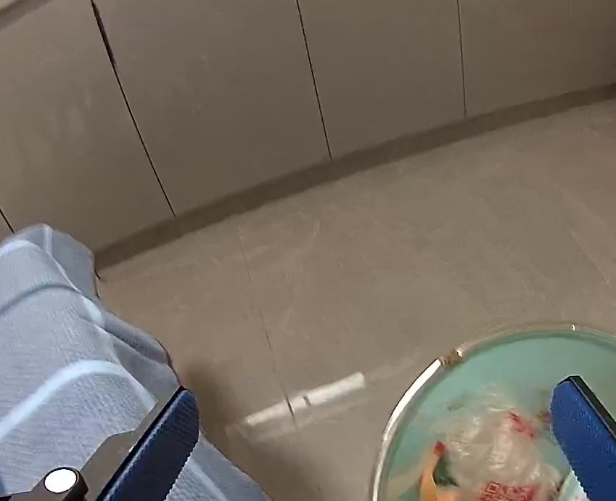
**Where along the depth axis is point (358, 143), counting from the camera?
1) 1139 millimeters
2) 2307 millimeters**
1)

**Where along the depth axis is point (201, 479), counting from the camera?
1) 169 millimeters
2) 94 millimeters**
1)

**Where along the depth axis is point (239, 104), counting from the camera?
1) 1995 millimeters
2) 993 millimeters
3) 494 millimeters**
2)

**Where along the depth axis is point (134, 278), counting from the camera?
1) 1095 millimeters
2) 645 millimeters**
1)

